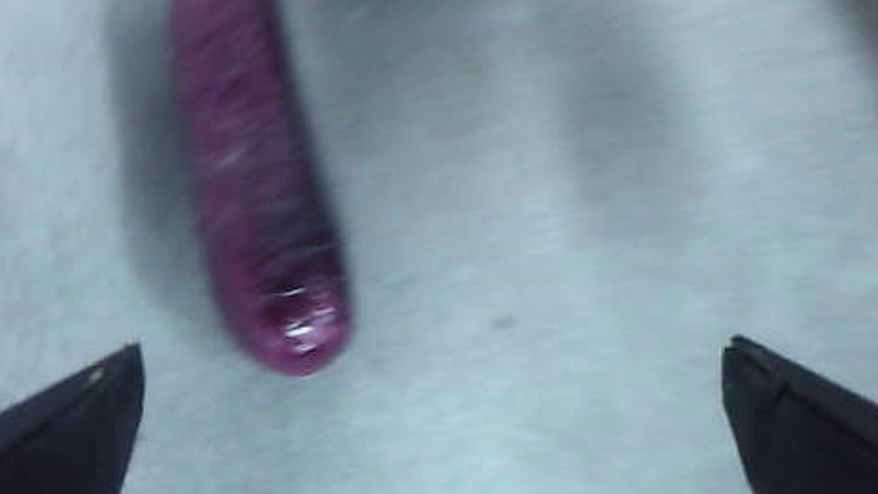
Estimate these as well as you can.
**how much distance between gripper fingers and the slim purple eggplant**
5.0 inches

